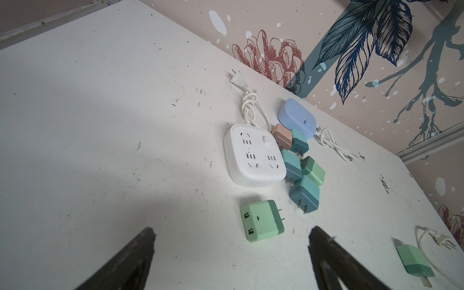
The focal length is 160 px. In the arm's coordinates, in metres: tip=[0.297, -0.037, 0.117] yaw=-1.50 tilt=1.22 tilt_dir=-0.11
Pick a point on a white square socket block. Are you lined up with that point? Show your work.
White square socket block: at (253, 157)
Spot straight below the gripper: (181, 260)
Error right in the image ≈ 0.078 m
Error up in the image ≈ 0.122 m
Image right, in the arm's axes = (cos(yaw), sin(yaw)) = (cos(-1.50), sin(-1.50)) = (0.071, -0.997)
Image up, in the arm's axes = (-sin(yaw), cos(yaw)) = (0.997, 0.071)
Move = error right * image right + error up * image up = 0.078 * (0.071, -0.997) + 0.122 * (0.997, 0.071) = (0.127, -0.069) m
New position = tip + move = (0.297, -0.037) + (0.127, -0.069) = (0.424, -0.106) m
Distance to move = sqrt(0.127^2 + (-0.069)^2) = 0.145 m
Lined up (within 0.02 m)? 0.145 >= 0.02, so no
